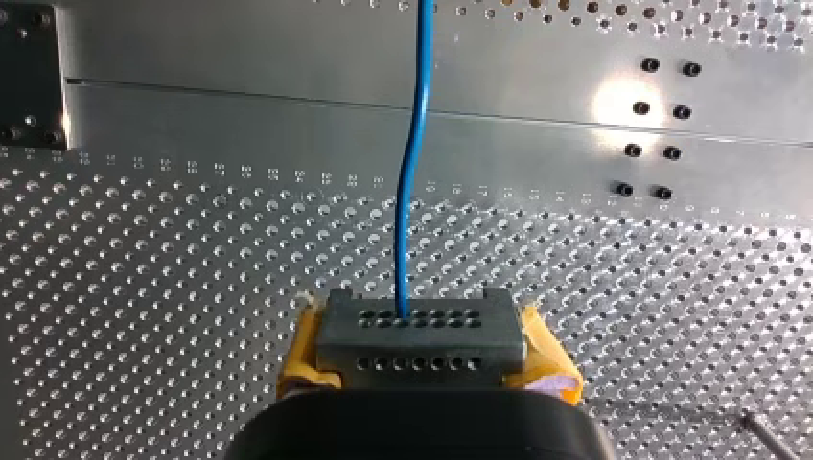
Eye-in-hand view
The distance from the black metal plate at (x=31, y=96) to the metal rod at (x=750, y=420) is 63 centimeters.
